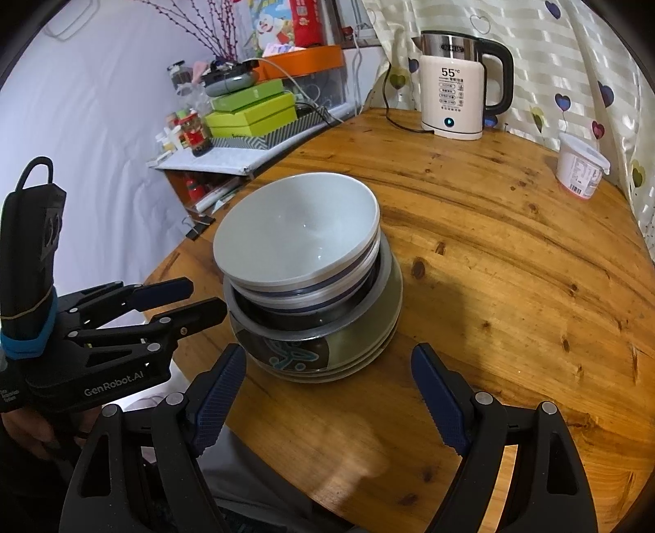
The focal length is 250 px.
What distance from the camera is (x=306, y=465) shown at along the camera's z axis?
14.8 centimetres

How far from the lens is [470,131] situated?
0.391m

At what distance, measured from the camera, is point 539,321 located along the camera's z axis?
0.563 feet

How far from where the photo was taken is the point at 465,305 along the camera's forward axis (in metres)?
0.202

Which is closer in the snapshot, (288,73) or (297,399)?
(297,399)

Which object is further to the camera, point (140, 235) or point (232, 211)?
point (140, 235)

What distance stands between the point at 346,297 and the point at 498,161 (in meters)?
0.422

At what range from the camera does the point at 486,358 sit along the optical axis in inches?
6.65

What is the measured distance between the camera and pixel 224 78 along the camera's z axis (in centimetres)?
43.8

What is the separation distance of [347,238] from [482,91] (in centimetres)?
47.4

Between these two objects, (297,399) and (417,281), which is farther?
(417,281)

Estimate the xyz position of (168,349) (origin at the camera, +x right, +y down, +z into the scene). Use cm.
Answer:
(-8.0, 3.6, 10.5)

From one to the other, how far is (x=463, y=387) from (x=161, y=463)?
0.328ft

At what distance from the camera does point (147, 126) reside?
0.708m

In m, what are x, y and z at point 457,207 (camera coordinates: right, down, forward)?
(0.167, -0.091, 0.282)

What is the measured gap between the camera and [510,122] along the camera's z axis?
409mm

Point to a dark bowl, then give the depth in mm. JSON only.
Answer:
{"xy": [306, 324], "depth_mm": 150}

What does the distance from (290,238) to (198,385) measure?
14.1cm
